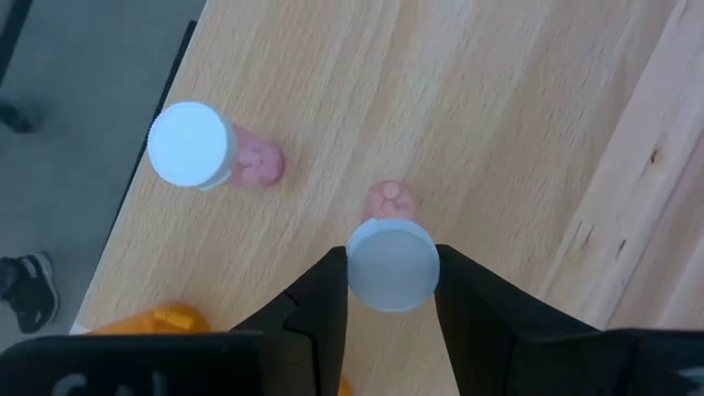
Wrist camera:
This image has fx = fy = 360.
Input: Tell me the distance between the point at (221, 260) and the pink medicine bottle at pixel (392, 259).
[A] 63.2 cm
[B] 10.5 cm
[C] 19.1 cm
[D] 34.8 cm
Output: B
Input: Tell me the distance between the point at (554, 36) and the point at (524, 283).
[A] 10.8 cm
[B] 2.6 cm
[C] 6.7 cm
[D] 4.2 cm
Output: A
Input: Tell me the distance between the point at (278, 28) and the point at (653, 253).
[A] 3.4 cm
[B] 15.3 cm
[C] 7.2 cm
[D] 32.4 cm
Output: D
Input: Tell me the distance between the point at (441, 180) and the point at (546, 250).
[A] 14.5 cm
[B] 5.4 cm
[C] 8.9 cm
[D] 3.3 cm
Output: B
Input: Guess how far the pink medicine bottle at pixel (392, 259) is from the lens.
[A] 9.7 cm
[B] 4.8 cm
[C] 1.2 cm
[D] 2.4 cm
Output: A
Input: Would you say the point at (546, 250) sits under 26 cm away from the camera?
[A] Yes
[B] No
Output: A
Input: Give the depth of the point at (524, 283) relative to the camera.
[A] 15.6 cm
[B] 7.9 cm
[C] 4.0 cm
Output: A
Input: How much farther away does the point at (653, 253) sit than the point at (441, 180)?
[A] 25.4 cm
[B] 12.4 cm
[C] 36.4 cm
[D] 17.8 cm
Output: B
